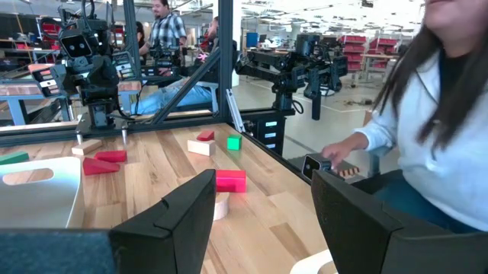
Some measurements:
The red block at (231, 178) is located 34 cm from the end effector's fingertips.
